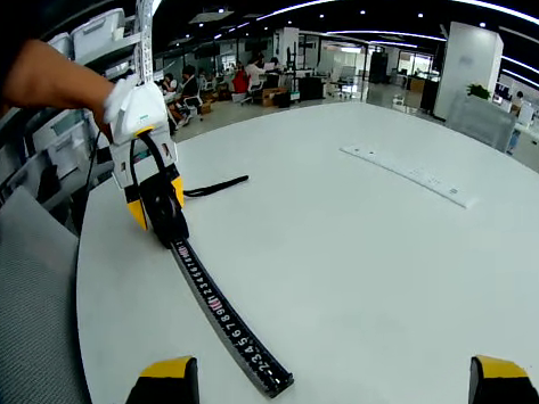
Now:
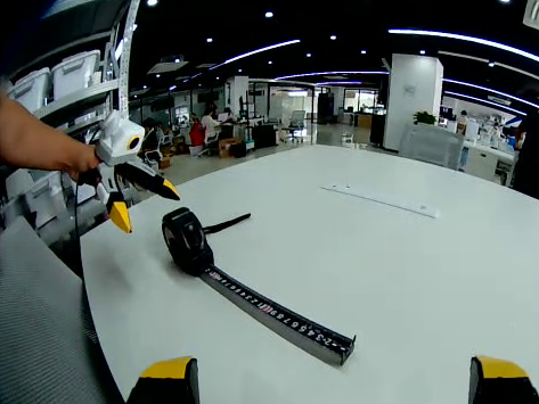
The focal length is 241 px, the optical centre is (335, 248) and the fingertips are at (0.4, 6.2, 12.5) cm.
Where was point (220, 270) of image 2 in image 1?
[190, 245]
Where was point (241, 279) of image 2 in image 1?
[207, 258]
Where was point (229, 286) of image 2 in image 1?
[191, 267]
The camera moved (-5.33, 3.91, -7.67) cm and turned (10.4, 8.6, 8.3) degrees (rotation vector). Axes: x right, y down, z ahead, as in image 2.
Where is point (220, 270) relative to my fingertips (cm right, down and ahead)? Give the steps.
Match in image 1: (190, 245)
Lens distortion: too large to triangulate
Depth ≈ 29.9 cm
Right of the camera ≈ -15.6 cm
Down from the camera ≈ 2.9 cm
Offset = (right, down, depth) - fingertips = (-15.6, 2.9, 29.9) - (0.4, 6.2, 12.5) = (-16.0, -3.3, 17.4) cm
If I closed now, would that point be between the fingertips? no
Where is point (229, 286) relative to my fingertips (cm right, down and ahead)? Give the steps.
Match in image 1: (191, 267)
Lens distortion: too large to triangulate
Depth ≈ 27.5 cm
Right of the camera ≈ -13.1 cm
Down from the camera ≈ 4.7 cm
Offset = (right, down, depth) - fingertips = (-13.1, 4.7, 27.5) - (0.4, 6.2, 12.5) = (-13.5, -1.5, 15.0) cm
If I closed now, would that point be between the fingertips? no
